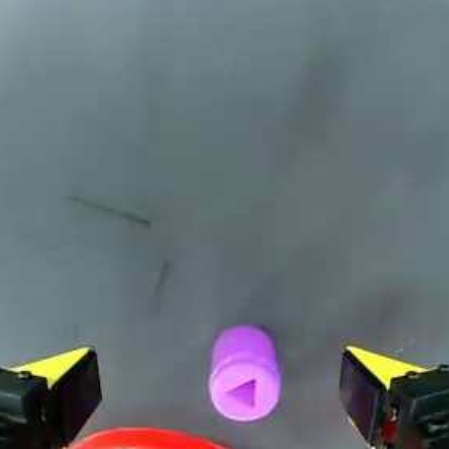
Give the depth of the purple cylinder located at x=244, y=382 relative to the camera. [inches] Around 5.5 in.
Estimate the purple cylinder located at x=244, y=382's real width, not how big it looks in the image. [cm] I'd put it at 3.0 cm.
